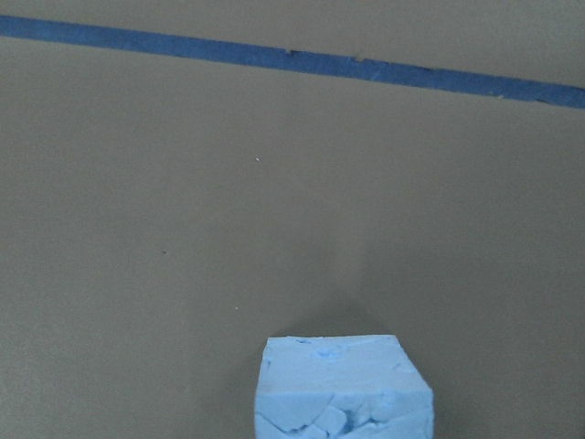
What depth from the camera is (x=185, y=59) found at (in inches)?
7.90

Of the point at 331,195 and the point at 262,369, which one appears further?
the point at 331,195

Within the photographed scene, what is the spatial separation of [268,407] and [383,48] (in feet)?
0.53

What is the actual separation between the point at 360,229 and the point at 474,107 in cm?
7.8

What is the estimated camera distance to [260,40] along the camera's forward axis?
200 mm

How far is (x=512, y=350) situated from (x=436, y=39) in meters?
0.15

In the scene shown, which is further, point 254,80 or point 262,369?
point 254,80

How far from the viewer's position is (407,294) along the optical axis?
20.1 cm

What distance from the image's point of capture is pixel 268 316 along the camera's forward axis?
203mm

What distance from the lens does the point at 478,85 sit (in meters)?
0.20

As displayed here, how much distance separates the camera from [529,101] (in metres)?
0.20

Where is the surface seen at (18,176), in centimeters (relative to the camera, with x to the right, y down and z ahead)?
(-13.1, -2.2, 20.3)

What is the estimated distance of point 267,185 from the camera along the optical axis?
0.20 m

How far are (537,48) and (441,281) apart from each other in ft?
0.39

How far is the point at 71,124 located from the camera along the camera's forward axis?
0.663 ft

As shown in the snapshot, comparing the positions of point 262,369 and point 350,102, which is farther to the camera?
point 350,102

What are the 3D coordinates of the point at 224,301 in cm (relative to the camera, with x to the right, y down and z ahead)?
(-3.3, 3.8, 20.3)

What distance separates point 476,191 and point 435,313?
2.38 inches

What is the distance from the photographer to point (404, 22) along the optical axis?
0.651ft

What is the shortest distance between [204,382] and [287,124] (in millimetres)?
129

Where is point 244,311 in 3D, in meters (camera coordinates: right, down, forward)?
(-0.023, 0.043, 0.203)
